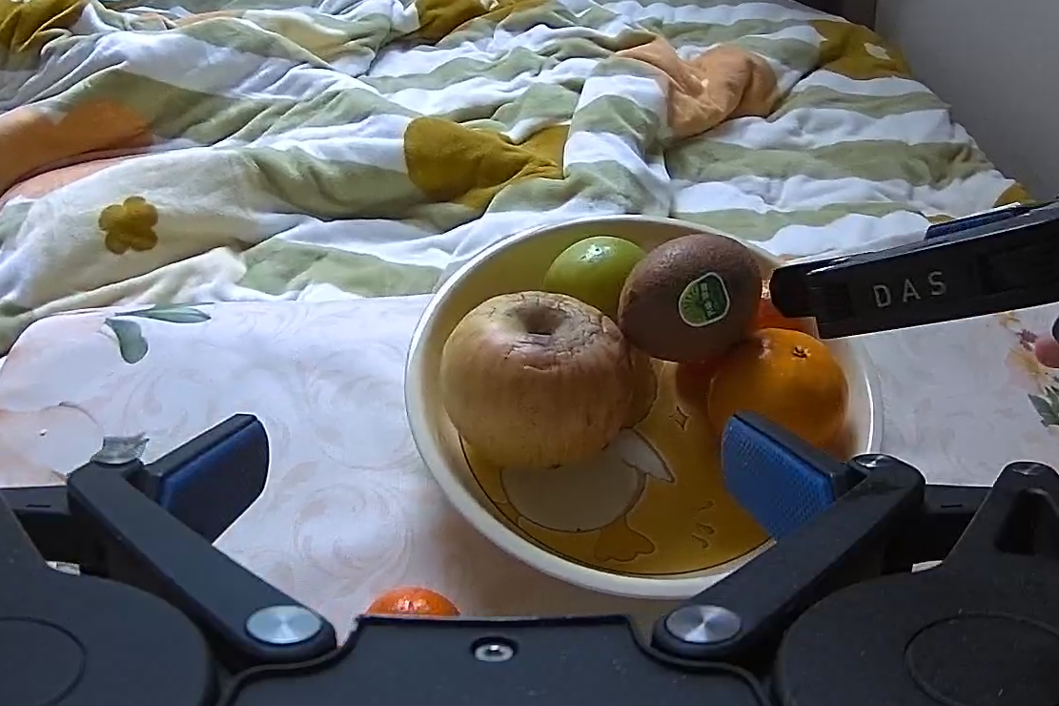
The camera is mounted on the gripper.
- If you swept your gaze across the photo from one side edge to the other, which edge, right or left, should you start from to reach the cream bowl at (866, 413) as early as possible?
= right
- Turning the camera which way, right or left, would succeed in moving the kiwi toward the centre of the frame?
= right
